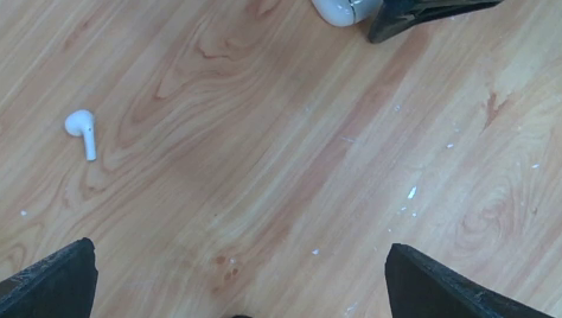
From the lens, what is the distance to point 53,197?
1.021 feet

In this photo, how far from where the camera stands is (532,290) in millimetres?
318

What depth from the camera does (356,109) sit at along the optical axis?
1.081ft

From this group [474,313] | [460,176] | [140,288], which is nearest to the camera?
[474,313]

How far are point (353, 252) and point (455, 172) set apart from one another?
81 mm

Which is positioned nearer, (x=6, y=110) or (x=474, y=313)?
(x=474, y=313)

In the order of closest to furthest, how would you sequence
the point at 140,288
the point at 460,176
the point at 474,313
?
the point at 474,313
the point at 140,288
the point at 460,176

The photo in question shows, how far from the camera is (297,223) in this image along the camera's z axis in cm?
31.7

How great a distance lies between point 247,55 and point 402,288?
0.740ft

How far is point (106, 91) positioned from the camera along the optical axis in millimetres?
323

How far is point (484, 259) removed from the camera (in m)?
0.32

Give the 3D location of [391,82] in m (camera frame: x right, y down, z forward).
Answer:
(0.069, -0.048, 0.333)

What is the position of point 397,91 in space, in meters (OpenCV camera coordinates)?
(0.073, -0.042, 0.333)

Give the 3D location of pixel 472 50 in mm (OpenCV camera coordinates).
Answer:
(121, -68, 339)

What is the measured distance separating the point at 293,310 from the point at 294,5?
19.3 centimetres

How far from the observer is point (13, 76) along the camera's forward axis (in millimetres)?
321

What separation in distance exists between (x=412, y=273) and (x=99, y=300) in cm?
23.3

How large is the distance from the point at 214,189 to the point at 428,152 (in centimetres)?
13.6

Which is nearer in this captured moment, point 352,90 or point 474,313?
point 474,313

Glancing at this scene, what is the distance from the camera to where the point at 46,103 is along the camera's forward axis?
320 millimetres

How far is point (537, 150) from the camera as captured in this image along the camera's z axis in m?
0.33

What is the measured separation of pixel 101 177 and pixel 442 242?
0.22 meters
